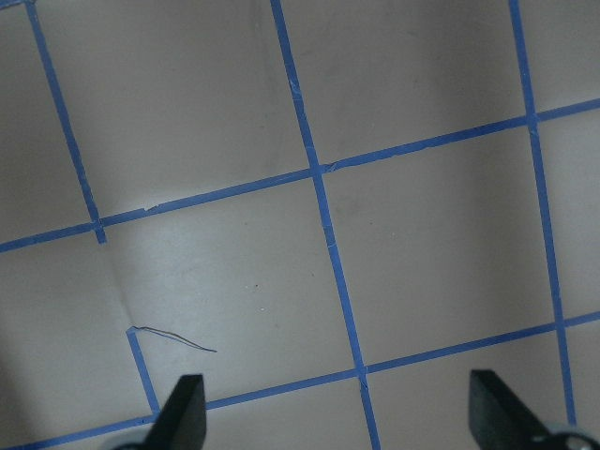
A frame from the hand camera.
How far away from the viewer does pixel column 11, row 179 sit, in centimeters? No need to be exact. 47 cm
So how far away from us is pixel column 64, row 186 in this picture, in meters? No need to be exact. 0.47 m
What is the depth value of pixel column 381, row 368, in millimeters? 518 mm
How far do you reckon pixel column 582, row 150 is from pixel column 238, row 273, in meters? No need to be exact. 0.40 m
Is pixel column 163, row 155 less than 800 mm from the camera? yes
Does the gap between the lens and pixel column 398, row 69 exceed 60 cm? no
